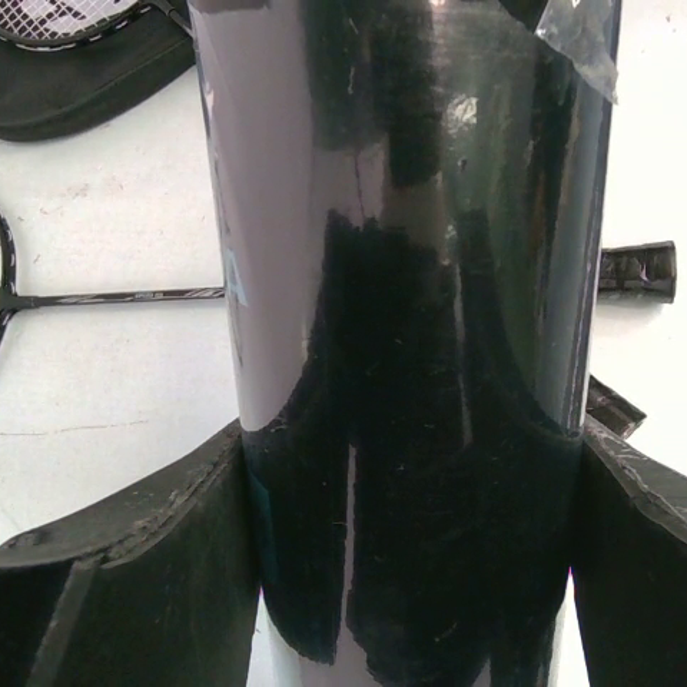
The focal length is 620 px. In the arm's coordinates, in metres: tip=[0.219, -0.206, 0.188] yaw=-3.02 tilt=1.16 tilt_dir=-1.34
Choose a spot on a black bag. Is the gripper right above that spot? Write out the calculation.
Black bag: pixel (36, 96)
Where the gripper would land: (419, 419)
Offset right in the picture ~ -0.311 m
Offset up in the picture ~ 0.257 m
Picture right, in the arm's axes = (cos(yaw), sin(yaw)) = (cos(-3.02), sin(-3.02)) = (-0.993, -0.121)
Picture up, in the arm's axes = (-sin(yaw), cos(yaw)) = (0.121, -0.993)
Move = offset right * picture right + offset up * picture up = -0.311 * (-0.993, -0.121) + 0.257 * (0.121, -0.993) = (0.340, -0.218) m
Target = tip + move = (0.219, -0.206) + (0.340, -0.218) = (0.559, -0.424) m
Distance to move = sqrt(0.340**2 + (-0.218)**2) = 0.404 m
Lined up (within 0.02 m)? 0.404 >= 0.02, so no
